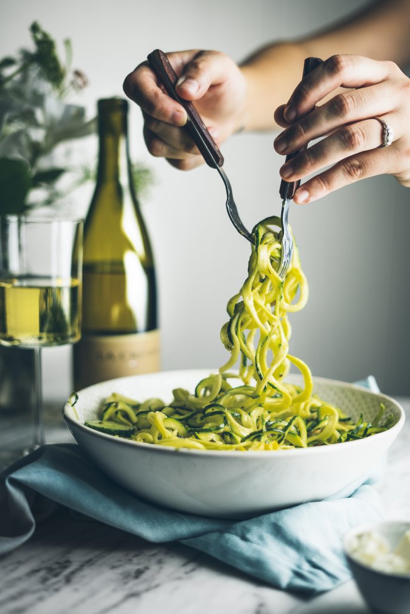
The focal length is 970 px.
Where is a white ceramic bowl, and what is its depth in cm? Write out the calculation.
Location: (228, 468)
Opposite edges: (80, 446), (378, 458)
Apparent size = √((378 − 80)² + (458 − 446)²) = 298 px
True size ≈ 21.6 cm
Depth = focal length × true size / apparent size = 970 × 21.6 / 298 = 70.3 cm
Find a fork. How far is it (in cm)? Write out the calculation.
Location: (289, 192)
Opposite edges: (280, 275), (309, 58)
Apparent size = √((309 − 280)² + (275 − 58)²) = 219 px
True size ≈ 17.7 cm
Depth = focal length × true size / apparent size = 970 × 17.7 / 219 = 78.4 cm
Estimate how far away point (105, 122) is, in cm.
111.7
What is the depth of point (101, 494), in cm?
73.8
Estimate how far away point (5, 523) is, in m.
0.742
